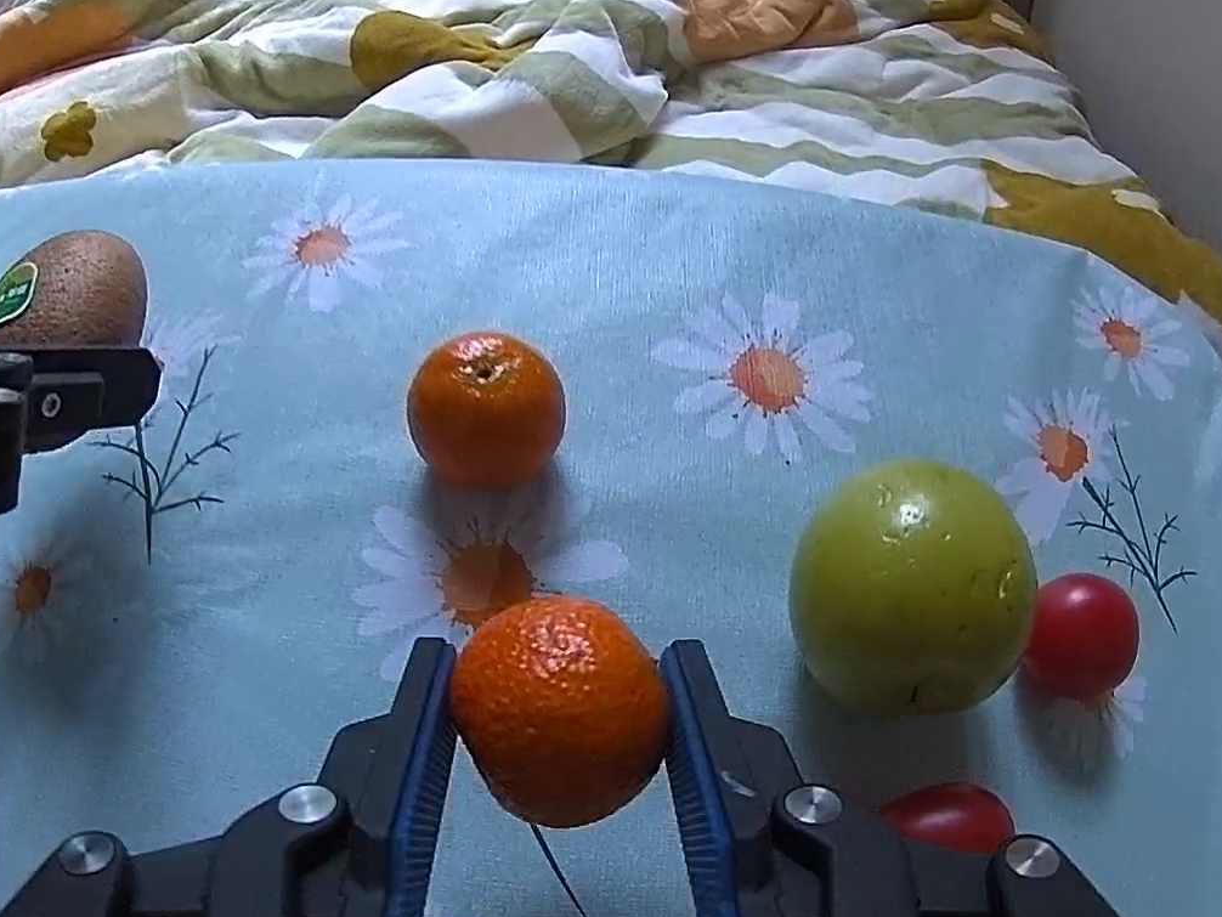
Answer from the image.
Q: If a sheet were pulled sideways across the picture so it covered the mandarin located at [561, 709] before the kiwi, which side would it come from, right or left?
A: right
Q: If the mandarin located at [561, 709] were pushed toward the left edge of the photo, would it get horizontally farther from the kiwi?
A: no
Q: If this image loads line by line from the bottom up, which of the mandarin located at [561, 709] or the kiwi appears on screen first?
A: the mandarin
